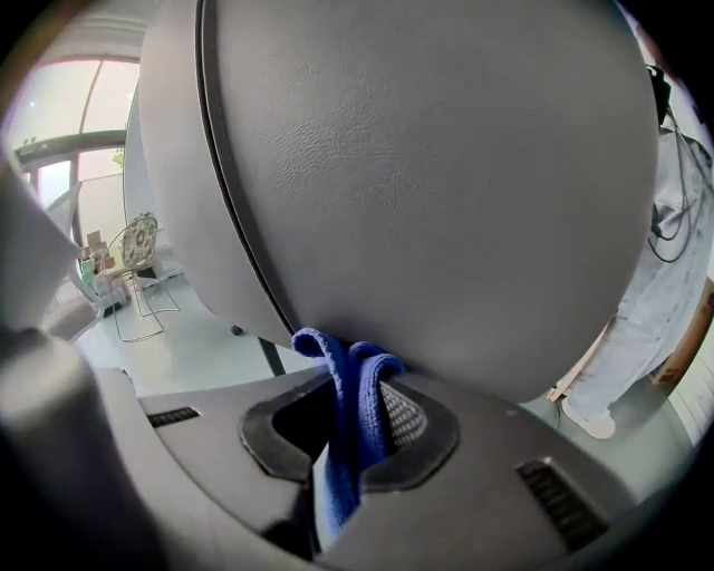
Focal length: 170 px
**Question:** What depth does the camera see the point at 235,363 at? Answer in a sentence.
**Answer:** Seen from the camera, the point at 235,363 lies at a depth of 0.640 m.

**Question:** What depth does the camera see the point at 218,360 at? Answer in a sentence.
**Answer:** Seen from the camera, the point at 218,360 lies at a depth of 0.635 m.

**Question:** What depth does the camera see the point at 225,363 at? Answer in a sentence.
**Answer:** Seen from the camera, the point at 225,363 lies at a depth of 0.631 m.

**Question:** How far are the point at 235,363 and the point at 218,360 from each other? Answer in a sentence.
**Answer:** The point at 218,360 lies at a distance from the point at 235,363 of about 0.112 m.

